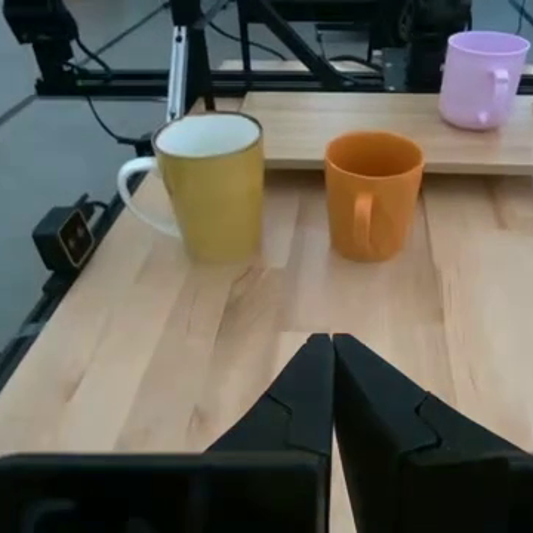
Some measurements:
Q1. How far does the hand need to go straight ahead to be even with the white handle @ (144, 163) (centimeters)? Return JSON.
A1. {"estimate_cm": 32.0}

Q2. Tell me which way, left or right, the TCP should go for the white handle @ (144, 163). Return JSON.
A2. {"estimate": "left"}

